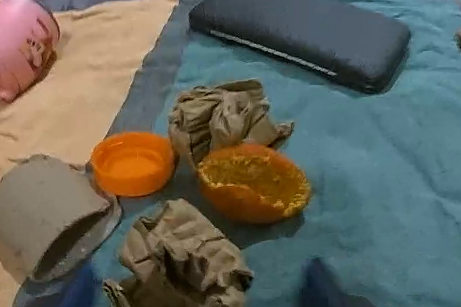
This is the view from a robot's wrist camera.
(1) In a vertically flipped version of this photo, is the pink piggy bank on the left or right?
A: right
B: left
Solution: B
(2) Would turning the camera right swing it away from or toward the pink piggy bank?
A: away from
B: toward
Solution: A
